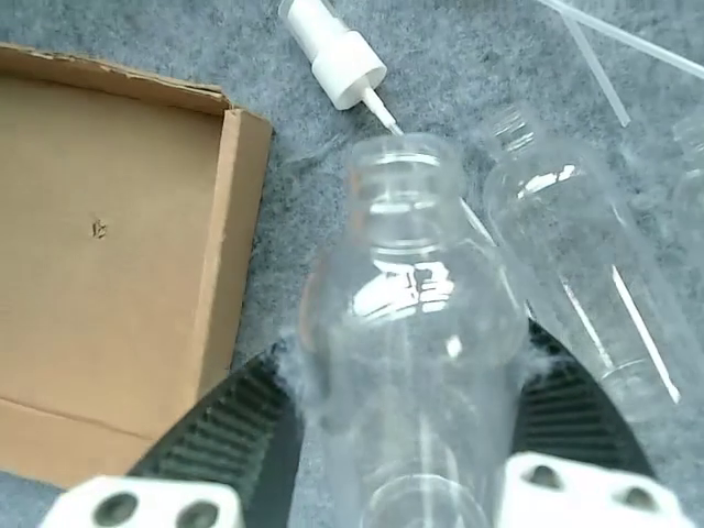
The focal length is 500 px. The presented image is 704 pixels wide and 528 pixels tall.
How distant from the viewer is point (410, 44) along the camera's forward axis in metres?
0.185

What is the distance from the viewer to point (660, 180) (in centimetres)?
17.9

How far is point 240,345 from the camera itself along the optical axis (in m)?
0.215

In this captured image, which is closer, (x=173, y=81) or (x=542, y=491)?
(x=542, y=491)

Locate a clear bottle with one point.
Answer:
[413, 286]

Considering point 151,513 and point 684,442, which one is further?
point 684,442

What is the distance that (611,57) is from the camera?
175 millimetres

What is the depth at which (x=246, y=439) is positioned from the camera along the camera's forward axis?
0.094 m

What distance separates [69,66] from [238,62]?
59 mm

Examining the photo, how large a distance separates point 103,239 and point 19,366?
0.256 ft

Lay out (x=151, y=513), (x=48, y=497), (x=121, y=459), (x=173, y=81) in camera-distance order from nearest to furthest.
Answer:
1. (x=151, y=513)
2. (x=173, y=81)
3. (x=121, y=459)
4. (x=48, y=497)

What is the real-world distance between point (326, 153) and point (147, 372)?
125 mm

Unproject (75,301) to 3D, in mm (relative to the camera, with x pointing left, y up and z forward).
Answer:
(124, -17, 223)

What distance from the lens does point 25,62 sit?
0.181 metres

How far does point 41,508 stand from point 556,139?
29.2 cm

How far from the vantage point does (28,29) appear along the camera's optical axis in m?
0.208

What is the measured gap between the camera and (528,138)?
0.602ft

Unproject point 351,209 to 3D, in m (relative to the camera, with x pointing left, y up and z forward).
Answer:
(0.000, 0.022, 0.198)
